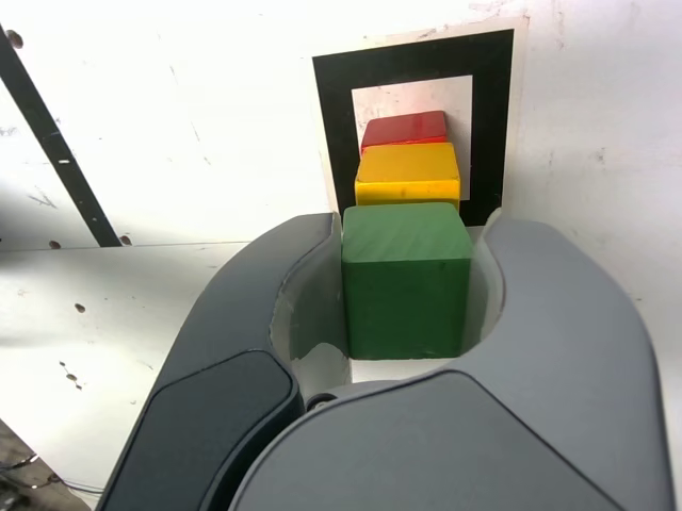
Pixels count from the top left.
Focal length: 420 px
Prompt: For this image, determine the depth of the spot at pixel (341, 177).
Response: 25.0 centimeters.

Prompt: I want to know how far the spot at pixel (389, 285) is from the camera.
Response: 12.0 centimeters.

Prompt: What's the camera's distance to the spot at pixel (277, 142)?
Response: 24.3 centimeters.

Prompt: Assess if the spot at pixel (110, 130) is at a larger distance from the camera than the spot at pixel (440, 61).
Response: Yes.

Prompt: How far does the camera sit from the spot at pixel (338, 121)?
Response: 23.0 centimeters.

